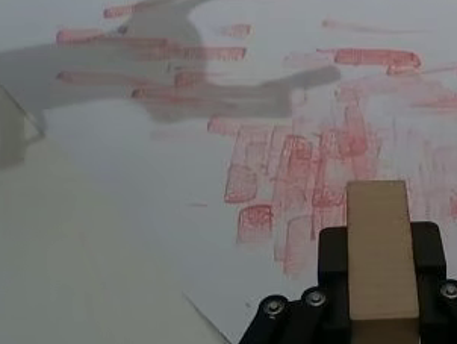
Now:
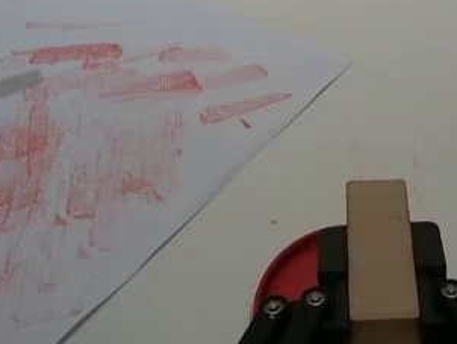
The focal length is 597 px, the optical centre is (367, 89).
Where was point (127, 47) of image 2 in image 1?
[425, 58]
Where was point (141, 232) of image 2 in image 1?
out of view
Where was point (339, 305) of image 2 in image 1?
on the gripper
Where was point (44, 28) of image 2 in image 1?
[341, 28]
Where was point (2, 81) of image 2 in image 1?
[312, 77]
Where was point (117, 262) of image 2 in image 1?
out of view
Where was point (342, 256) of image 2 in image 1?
on the gripper
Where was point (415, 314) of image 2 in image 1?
on the gripper
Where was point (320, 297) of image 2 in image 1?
on the gripper
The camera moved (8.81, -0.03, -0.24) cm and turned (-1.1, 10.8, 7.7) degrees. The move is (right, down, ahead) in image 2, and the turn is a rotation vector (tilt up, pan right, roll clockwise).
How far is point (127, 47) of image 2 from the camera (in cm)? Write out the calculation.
Same point in image 1: (425, 58)
Lens distortion: small
Without the rotation = (425, 58) rotated by (1.1, -10.8, -7.7) degrees = (307, 47)
Shift in x = 307 - 127 = 180 px
Pixels from centre = 307 - 367 = -60 px
Depth = (focal length × move right - pixels from centre × move ahead) / shift = (597 × 8.81 - (-60) × (-0.24)) / 180 = (5259.57 - 14.4) / 180 = 5245.17 / 180 = 29.1 cm
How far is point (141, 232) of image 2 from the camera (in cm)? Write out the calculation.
Same point in image 1: out of view, so can't triangulate
Estimated depth ≈ 21.1 cm
